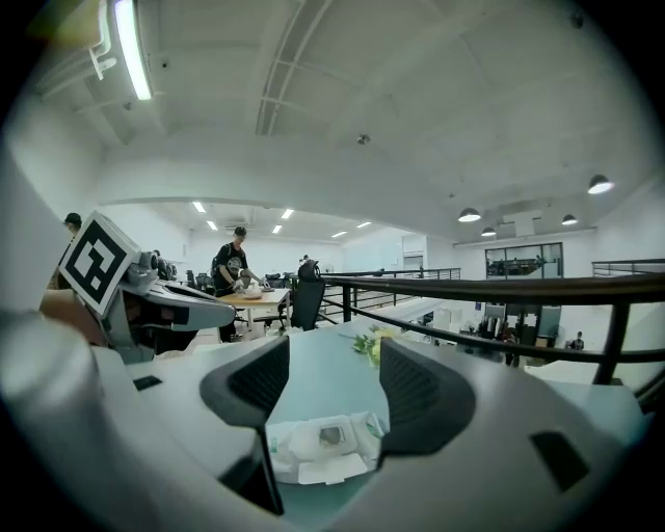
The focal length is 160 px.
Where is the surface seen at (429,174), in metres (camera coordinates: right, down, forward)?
(2.306, -2.129, 3.127)

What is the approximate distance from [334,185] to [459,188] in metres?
3.464

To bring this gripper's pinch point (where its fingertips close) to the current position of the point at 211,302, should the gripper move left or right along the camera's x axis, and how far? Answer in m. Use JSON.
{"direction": "left", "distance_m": 0.131}

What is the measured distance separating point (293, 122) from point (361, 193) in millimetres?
1840

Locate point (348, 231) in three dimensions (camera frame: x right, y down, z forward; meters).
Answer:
(0.573, -1.195, 5.847)

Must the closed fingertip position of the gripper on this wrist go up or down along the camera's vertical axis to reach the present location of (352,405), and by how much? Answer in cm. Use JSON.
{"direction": "down", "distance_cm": 26.9}

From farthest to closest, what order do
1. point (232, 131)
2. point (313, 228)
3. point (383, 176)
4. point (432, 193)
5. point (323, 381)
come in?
point (313, 228) > point (432, 193) > point (383, 176) > point (232, 131) > point (323, 381)

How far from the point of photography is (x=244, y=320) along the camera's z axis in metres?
2.701

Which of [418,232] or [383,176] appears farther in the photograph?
[418,232]

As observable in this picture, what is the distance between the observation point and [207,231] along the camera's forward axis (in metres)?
4.580

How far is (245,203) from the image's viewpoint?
2123 mm

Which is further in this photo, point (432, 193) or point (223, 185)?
point (432, 193)

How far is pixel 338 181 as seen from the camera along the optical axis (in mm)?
2771

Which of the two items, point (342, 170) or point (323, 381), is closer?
point (323, 381)

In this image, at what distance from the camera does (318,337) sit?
2.233 ft

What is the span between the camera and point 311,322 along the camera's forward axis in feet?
3.759

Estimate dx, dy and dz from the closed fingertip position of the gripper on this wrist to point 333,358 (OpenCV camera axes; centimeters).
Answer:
(0.5, 28.1, 38.8)

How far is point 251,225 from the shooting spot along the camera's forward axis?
500.9 centimetres

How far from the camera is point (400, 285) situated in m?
0.732

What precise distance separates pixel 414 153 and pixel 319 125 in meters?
1.957

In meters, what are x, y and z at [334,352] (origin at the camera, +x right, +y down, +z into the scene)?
(0.002, 0.336, 0.538)

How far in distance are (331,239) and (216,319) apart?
585.5 cm

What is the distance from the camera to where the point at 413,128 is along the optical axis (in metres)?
2.074

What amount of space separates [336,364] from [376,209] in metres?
3.302

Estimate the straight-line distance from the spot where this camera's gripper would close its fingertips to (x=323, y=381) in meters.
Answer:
0.383

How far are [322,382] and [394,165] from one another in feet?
13.099

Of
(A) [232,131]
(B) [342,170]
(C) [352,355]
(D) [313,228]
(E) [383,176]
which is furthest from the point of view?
(D) [313,228]
